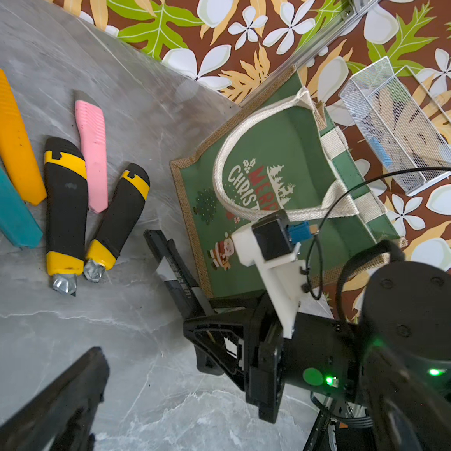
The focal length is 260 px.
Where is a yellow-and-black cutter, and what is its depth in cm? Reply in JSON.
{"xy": [66, 182], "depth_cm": 27.0}
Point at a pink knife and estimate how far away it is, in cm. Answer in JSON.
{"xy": [89, 116], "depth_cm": 33.2}
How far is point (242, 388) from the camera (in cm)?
23.0
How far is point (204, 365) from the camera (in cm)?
25.4
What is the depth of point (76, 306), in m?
0.25
